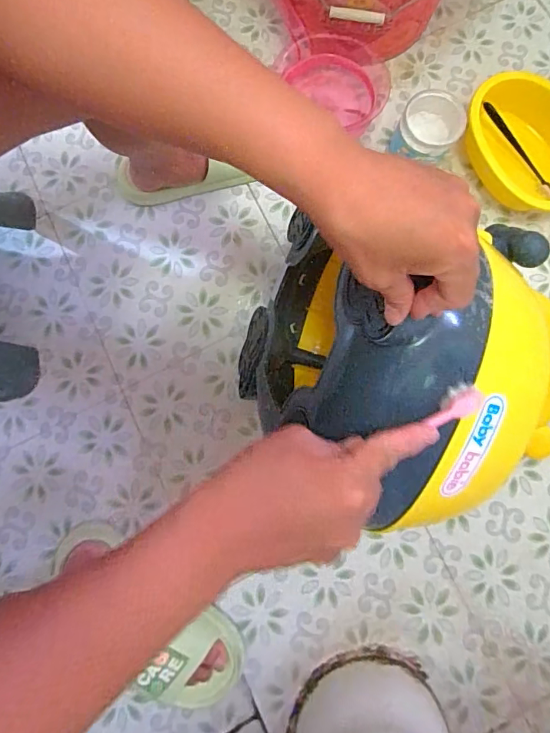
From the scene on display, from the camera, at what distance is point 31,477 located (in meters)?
0.744

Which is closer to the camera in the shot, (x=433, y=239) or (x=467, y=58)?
(x=433, y=239)

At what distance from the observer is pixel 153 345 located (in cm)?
72.0

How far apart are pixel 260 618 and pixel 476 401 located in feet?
1.744

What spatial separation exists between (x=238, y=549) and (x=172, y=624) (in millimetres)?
44

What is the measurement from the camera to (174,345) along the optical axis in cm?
71.8

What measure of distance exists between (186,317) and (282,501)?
1.595 feet

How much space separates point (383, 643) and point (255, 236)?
585 millimetres

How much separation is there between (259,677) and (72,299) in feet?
1.892

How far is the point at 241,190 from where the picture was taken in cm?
69.6

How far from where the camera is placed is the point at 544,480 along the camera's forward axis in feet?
2.361

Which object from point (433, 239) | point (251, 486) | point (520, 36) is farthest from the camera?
point (520, 36)

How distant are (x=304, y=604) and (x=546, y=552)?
342mm

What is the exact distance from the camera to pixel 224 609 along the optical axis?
0.730m

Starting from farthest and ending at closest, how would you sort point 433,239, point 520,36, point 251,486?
point 520,36 > point 251,486 > point 433,239

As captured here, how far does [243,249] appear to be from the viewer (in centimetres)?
70.2

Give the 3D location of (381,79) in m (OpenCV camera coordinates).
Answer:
(0.181, -0.487, 0.679)

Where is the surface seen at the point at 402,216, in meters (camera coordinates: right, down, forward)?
(0.064, -0.079, 0.220)

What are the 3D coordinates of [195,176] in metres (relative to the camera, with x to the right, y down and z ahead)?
(-0.116, -0.288, 0.638)

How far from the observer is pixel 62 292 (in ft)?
2.357

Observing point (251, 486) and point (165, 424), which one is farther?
point (165, 424)

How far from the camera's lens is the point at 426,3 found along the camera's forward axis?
1.808 ft

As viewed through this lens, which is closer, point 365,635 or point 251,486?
point 251,486
